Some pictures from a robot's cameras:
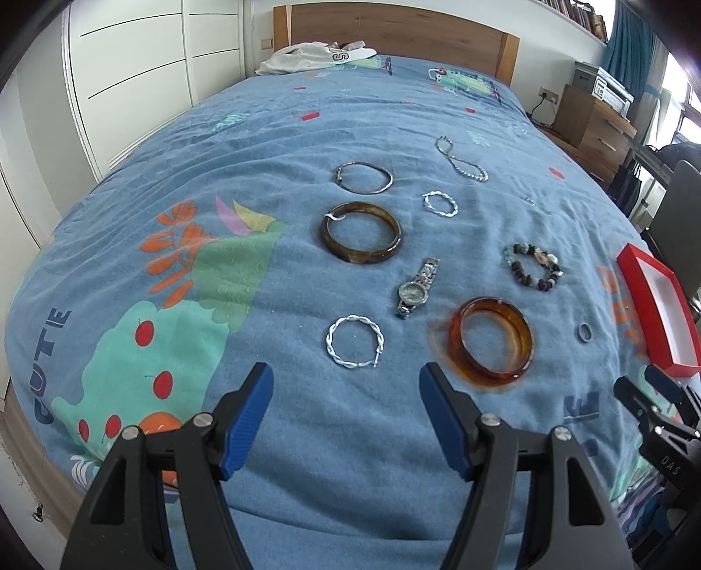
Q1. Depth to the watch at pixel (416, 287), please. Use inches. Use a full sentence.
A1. The scene depth at the watch at pixel (416, 287) is 8.5 inches.

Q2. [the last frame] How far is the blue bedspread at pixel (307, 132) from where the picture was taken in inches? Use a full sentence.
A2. The camera's distance to the blue bedspread at pixel (307, 132) comes out to 14.6 inches.

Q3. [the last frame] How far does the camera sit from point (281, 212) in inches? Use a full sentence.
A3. Relative to the camera, point (281, 212) sits at a depth of 10.2 inches.

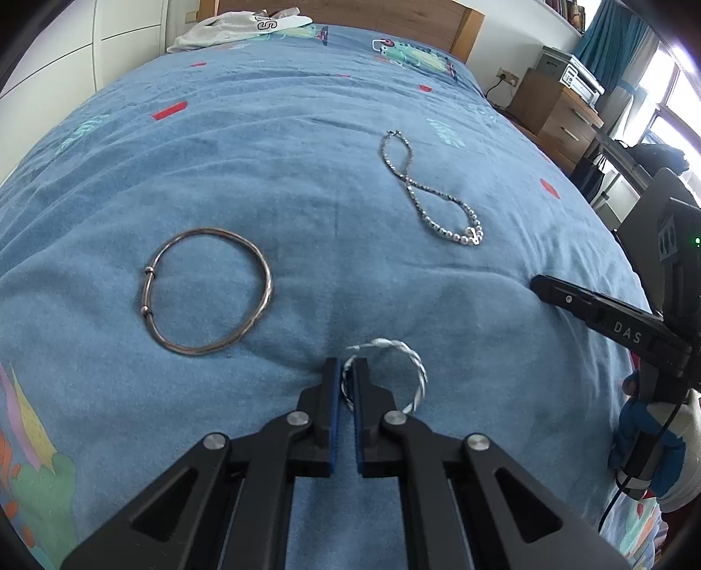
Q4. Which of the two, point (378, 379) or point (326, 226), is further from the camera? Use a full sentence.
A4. Of the pair point (378, 379) and point (326, 226), the one farther out is point (326, 226).

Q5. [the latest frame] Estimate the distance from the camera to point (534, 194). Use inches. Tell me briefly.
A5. The image puts point (534, 194) at a depth of 10.8 inches.

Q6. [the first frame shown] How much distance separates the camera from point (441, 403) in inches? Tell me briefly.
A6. By my estimate, point (441, 403) is 3.4 inches from the camera.

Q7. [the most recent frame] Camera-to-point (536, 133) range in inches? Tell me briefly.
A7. The distance from the camera to point (536, 133) is 42.9 inches.

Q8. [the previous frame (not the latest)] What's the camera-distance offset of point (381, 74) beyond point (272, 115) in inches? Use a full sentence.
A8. The depth of point (381, 74) minus the depth of point (272, 115) comes out to 19.0 inches.

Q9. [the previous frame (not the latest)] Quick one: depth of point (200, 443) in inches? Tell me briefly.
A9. The depth of point (200, 443) is 2.4 inches.

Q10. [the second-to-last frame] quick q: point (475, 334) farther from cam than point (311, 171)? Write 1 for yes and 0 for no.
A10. 0

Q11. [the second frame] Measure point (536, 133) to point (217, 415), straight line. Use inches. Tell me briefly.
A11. The 3D distance between point (536, 133) and point (217, 415) comes to 72.5 inches.

